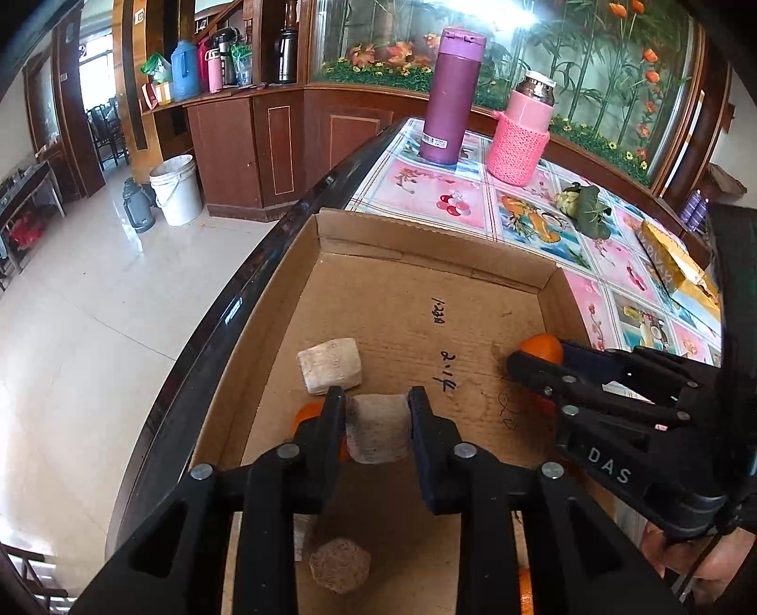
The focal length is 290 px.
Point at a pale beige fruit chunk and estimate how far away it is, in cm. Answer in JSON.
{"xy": [330, 364], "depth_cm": 14.3}
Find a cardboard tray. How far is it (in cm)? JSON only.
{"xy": [366, 278], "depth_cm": 21.6}
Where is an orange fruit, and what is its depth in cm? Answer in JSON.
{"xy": [311, 406], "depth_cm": 13.3}
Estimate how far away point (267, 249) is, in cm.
23.4
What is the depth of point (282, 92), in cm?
94.4
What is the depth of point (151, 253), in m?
1.249
